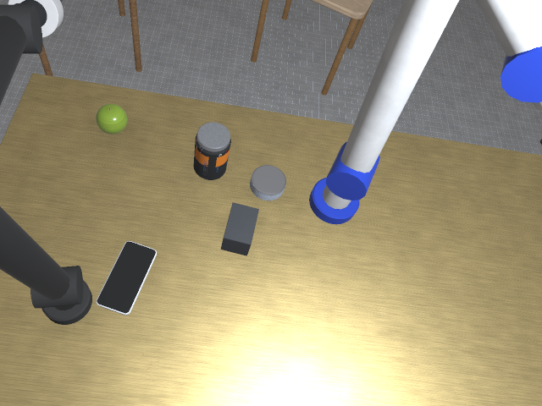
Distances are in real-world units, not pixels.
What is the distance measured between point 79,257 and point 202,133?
0.373 m

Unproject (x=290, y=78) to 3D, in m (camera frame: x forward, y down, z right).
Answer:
(2.174, -0.604, 0.091)

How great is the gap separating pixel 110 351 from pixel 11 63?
0.549m

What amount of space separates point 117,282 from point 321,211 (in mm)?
479

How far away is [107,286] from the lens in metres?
0.896

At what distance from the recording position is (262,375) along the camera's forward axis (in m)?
0.879

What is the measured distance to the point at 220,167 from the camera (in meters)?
1.036

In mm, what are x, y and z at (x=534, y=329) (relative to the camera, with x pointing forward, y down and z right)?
(1043, 285, 593)

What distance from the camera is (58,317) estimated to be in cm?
82.4

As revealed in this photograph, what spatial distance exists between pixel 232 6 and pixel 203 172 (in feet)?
5.362

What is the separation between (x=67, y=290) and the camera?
765 millimetres

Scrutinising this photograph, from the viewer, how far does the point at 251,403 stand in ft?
2.787

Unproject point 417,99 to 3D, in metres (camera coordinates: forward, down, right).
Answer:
(2.260, -0.514, 0.721)

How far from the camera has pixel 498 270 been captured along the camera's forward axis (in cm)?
110.3

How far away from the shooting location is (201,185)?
106.3 centimetres

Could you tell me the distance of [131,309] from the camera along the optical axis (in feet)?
2.908
